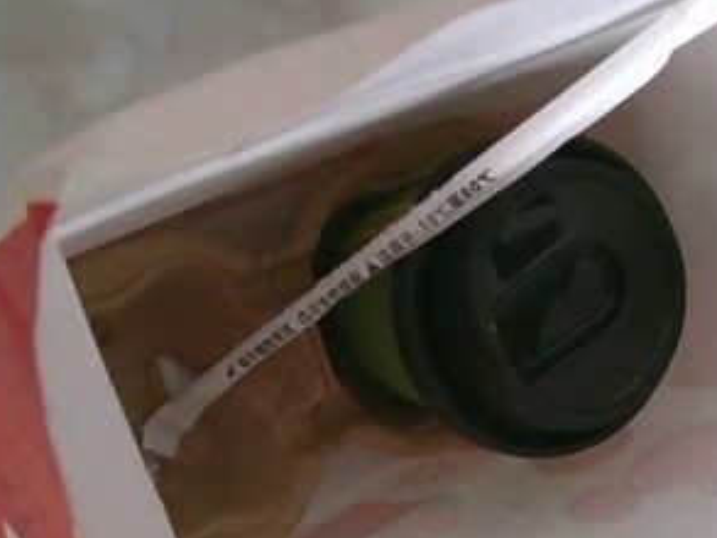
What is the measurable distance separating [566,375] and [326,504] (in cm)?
10.6

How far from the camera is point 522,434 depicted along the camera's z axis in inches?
9.68

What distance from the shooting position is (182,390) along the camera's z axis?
30.9cm

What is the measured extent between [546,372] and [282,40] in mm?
179

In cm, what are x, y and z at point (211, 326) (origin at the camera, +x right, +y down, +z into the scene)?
(-4.8, 1.9, 31.9)

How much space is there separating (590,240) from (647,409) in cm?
7.5

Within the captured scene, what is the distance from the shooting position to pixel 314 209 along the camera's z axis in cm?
33.1

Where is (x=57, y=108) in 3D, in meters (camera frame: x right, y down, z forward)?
(-0.097, -0.051, 0.323)

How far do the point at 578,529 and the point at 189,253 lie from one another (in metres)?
0.150

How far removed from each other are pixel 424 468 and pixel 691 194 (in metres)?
0.125

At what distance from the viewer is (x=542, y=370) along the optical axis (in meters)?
0.242

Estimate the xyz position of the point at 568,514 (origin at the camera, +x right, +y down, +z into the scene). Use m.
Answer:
(0.057, 0.067, 0.255)

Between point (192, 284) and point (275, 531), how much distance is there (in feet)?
0.275

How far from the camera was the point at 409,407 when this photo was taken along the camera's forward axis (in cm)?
30.9

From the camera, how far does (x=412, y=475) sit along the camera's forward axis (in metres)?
0.321

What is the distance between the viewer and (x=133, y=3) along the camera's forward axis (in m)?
0.339

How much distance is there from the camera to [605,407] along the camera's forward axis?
0.815ft

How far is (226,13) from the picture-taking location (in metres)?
0.354
